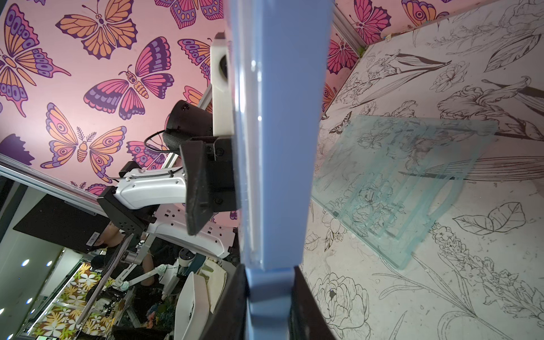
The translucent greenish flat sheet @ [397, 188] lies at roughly 0.367 metres from the camera.
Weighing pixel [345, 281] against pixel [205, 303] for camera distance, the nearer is pixel [345, 281].
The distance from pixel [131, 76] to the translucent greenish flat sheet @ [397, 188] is 0.816 metres.
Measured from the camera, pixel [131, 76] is 0.633 metres away.
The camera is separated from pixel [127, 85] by 0.638 metres.
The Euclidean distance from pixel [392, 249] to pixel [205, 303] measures 0.698 metres.
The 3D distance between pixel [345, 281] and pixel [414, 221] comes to 0.161 metres.
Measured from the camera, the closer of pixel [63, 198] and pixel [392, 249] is pixel [392, 249].
